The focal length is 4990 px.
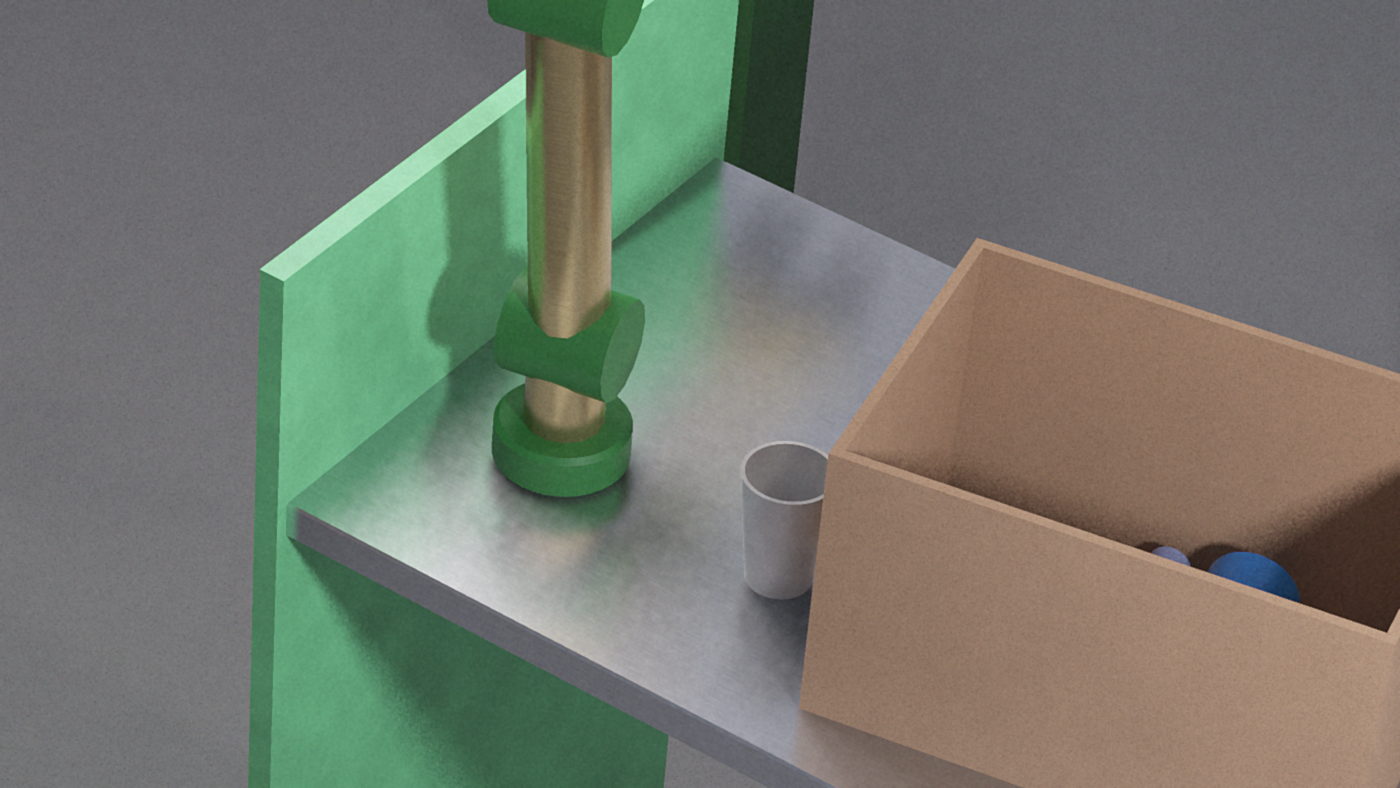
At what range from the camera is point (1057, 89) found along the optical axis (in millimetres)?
5514

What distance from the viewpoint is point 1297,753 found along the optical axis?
315.8cm

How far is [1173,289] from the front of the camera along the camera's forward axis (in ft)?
17.21

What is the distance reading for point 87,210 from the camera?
205.24 inches

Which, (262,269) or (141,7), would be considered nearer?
(262,269)

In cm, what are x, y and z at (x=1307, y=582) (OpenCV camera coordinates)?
(41.5, 12.9, 340.8)

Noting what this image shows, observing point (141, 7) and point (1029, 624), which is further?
point (141, 7)

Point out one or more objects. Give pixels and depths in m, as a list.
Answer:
- cup (781, 516): 3.343 m

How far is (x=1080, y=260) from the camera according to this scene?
207.60 inches

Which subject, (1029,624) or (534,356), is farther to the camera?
(534,356)

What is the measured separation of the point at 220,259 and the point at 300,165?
18.6 centimetres

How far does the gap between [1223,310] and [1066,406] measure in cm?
184.2

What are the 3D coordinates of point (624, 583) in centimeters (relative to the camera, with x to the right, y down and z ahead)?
(-5.1, 12.9, 340.1)

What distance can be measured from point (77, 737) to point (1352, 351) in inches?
56.29

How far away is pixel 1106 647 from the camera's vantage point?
10.413ft

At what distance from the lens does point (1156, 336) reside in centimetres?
334.2

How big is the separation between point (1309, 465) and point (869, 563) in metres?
0.33

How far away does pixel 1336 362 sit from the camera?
329.2 cm
